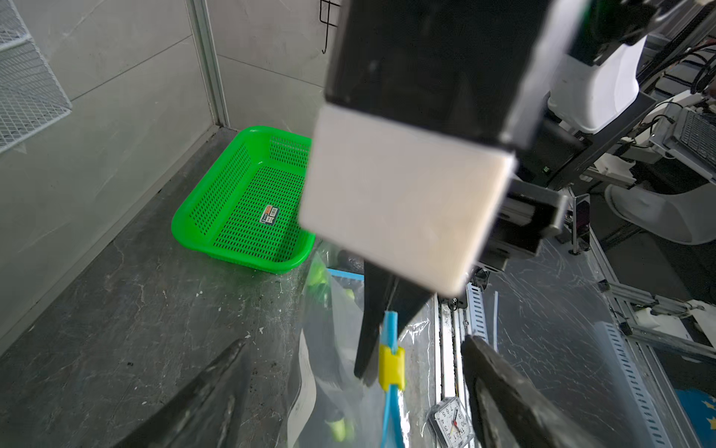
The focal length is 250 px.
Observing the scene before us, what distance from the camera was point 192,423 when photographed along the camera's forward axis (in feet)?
0.21

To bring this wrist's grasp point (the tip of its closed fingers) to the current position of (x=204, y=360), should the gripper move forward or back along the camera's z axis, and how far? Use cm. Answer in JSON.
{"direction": "forward", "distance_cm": 33.5}

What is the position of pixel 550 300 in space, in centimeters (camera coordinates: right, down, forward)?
(51.1, 21.3, 65.9)

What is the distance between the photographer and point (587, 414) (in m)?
0.51

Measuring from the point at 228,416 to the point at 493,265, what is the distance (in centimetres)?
13.6

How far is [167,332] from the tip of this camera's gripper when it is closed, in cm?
50.5

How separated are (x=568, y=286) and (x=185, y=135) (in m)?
1.14

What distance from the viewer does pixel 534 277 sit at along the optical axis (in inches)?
27.33

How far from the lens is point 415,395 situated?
464 millimetres

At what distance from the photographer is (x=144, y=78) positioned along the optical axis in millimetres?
540

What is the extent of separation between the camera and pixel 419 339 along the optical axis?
52.6 centimetres

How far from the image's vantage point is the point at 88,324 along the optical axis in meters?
0.42

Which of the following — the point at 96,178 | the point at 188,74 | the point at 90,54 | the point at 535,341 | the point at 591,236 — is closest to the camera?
the point at 90,54

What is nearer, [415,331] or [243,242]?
[415,331]

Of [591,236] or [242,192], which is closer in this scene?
[242,192]

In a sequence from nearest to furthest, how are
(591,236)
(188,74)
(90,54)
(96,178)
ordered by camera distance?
(90,54), (96,178), (188,74), (591,236)

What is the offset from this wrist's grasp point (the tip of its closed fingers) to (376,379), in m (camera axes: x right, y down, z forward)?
(0.009, 0.022, 0.022)

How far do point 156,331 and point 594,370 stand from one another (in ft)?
3.00

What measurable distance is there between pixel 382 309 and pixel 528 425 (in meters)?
0.06

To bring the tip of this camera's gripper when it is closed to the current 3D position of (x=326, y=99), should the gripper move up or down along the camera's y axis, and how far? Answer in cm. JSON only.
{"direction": "up", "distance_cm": 7.4}

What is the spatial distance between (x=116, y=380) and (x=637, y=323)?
1.17 meters

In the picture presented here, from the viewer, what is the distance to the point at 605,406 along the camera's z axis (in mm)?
526

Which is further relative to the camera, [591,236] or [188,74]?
[591,236]

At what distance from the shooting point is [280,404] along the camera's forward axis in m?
0.42

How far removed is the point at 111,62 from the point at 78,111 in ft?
0.35

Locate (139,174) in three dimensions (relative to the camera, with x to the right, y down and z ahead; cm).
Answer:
(-50.8, -8.5, 58.2)

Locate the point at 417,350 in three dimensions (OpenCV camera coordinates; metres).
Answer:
(0.124, 0.261, 0.512)
